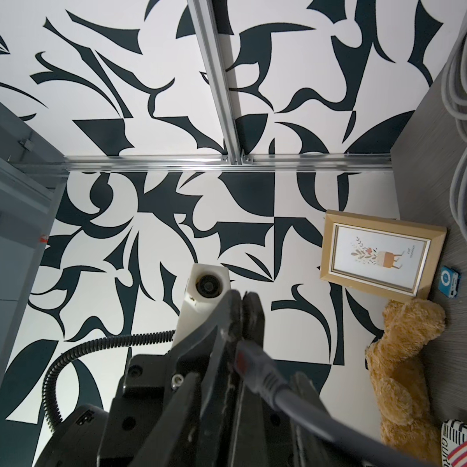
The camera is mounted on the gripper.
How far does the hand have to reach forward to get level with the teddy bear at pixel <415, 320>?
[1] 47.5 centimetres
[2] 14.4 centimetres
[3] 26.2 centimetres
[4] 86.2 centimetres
3
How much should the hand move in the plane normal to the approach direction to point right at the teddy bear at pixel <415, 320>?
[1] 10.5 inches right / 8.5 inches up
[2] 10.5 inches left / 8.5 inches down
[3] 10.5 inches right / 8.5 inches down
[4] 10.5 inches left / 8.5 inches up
3
